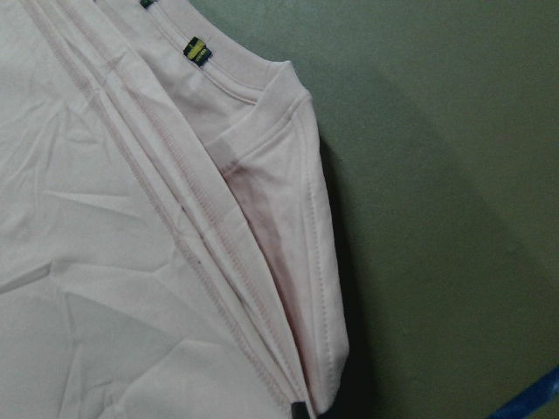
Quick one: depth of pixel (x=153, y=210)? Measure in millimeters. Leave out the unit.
230

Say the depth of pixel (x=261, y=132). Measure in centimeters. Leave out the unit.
22.1

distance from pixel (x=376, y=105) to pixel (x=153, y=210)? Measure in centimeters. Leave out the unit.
13.7

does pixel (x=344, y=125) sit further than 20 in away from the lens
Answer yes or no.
No.

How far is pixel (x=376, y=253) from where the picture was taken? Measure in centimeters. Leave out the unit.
21.1

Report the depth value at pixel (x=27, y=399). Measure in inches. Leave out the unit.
9.4

